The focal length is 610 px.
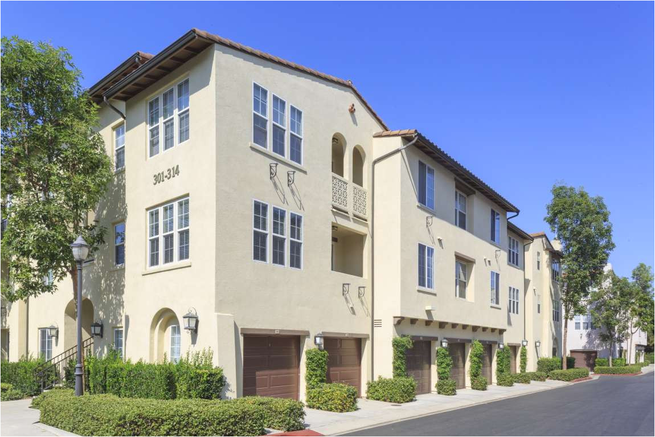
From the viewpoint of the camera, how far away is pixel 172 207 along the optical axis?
17.6 m

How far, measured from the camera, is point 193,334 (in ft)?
51.9

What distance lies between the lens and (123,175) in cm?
1970

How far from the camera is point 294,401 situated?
14586 mm

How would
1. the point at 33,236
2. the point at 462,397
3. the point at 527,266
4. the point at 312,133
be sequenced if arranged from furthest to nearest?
the point at 527,266, the point at 462,397, the point at 312,133, the point at 33,236

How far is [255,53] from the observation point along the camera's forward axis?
1788cm

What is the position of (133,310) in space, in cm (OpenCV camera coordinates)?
(-574, 273, 1817)

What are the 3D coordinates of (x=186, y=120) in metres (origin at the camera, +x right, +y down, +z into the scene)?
(-4.02, -2.79, 17.48)

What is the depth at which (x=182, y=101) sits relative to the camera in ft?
58.0

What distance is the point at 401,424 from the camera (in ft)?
53.4

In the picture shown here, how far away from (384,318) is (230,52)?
422 inches

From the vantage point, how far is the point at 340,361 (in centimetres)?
2067

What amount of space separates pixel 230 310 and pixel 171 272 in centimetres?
225

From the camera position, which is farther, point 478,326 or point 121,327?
point 478,326

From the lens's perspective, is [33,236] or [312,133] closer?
[33,236]

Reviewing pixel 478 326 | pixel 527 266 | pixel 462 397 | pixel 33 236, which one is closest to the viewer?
pixel 33 236

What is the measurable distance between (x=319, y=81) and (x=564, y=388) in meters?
22.2

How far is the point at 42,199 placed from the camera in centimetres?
1820

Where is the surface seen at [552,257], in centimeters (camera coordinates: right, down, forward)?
(1746, 301, 4769)

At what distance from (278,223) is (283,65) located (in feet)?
16.5

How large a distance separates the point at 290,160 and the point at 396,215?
536cm

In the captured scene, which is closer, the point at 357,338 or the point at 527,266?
the point at 357,338

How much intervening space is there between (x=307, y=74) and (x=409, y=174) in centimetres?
574
